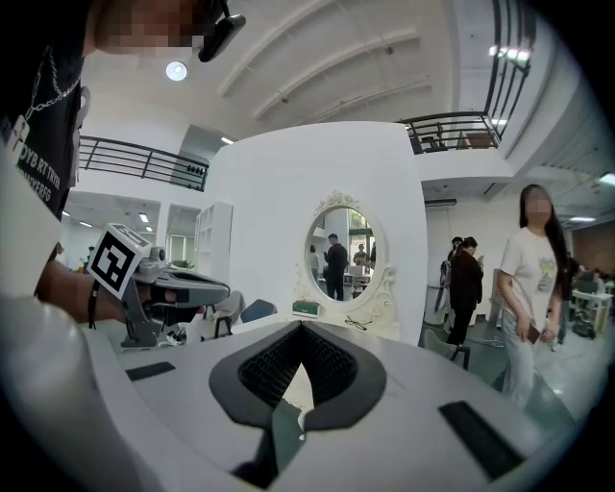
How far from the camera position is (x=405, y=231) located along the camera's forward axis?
25.06 inches

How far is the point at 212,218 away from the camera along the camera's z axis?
166.6 cm

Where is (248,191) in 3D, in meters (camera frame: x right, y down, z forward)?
(-0.666, -0.685, 1.599)

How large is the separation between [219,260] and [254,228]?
2.346ft

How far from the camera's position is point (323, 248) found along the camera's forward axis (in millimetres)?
929

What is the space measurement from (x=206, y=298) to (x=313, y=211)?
2.904ft

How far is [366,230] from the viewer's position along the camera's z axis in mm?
757

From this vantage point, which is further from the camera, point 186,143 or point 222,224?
point 186,143

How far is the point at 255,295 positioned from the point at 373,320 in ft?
3.651

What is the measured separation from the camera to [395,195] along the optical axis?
667mm

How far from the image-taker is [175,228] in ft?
10.062

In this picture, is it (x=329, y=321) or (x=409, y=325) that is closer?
(x=409, y=325)

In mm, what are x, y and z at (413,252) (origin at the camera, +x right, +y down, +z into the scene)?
(533, 16, 608)

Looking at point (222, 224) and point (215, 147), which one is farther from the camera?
point (215, 147)

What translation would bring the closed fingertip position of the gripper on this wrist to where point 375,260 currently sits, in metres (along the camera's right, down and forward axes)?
(0.380, 0.010, 0.609)

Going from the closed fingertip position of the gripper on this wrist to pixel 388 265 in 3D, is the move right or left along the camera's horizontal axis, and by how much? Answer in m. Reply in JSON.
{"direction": "right", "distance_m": 0.420}

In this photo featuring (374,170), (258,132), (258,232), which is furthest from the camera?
(258,132)

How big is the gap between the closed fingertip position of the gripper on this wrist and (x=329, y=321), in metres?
0.816

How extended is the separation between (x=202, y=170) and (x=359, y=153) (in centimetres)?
441.2

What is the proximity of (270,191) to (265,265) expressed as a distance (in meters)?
0.703

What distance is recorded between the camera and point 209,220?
177.9 cm

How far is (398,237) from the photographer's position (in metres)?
0.653

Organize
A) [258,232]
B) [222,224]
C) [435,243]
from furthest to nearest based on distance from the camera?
[435,243] → [222,224] → [258,232]

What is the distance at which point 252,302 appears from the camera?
1.406 metres

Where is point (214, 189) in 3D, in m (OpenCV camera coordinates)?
(-1.798, -1.193, 2.524)

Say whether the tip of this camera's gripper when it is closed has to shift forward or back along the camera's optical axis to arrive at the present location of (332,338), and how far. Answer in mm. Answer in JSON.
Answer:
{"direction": "back", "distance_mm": 27}

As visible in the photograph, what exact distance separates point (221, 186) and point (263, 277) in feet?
6.617
